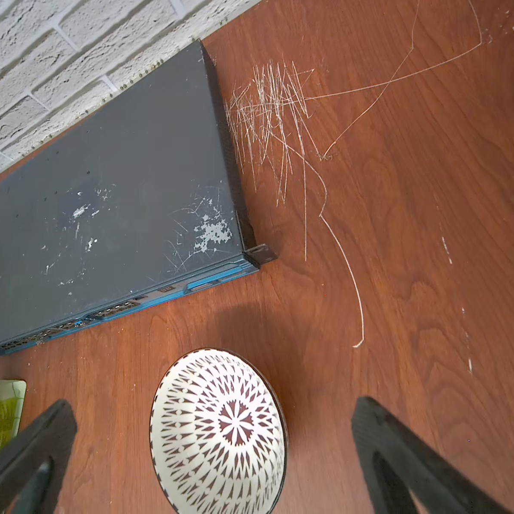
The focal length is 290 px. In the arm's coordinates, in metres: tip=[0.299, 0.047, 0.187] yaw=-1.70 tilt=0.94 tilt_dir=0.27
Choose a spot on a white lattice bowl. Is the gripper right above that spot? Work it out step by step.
White lattice bowl: at (217, 427)
Going straight down, the gripper lands at: (322, 391)
Error right in the image ≈ -0.089 m
Error up in the image ≈ -0.028 m
Image right, in the arm's axes = (cos(yaw), sin(yaw)) = (cos(-1.70), sin(-1.70)) = (-0.129, -0.992)
Image up, in the arm's axes = (-sin(yaw), cos(yaw)) = (0.992, -0.129)
Move = error right × image right + error up × image up = -0.089 × (-0.129, -0.992) + (-0.028) × (0.992, -0.129) = (-0.016, 0.092) m
Goal = tip + move = (0.299, 0.047) + (-0.016, 0.092) = (0.283, 0.139) m
Distance to move = √((-0.016)² + 0.092²) = 0.093 m
Lined up (within 0.02 m)? 0.093 ≥ 0.02, so no
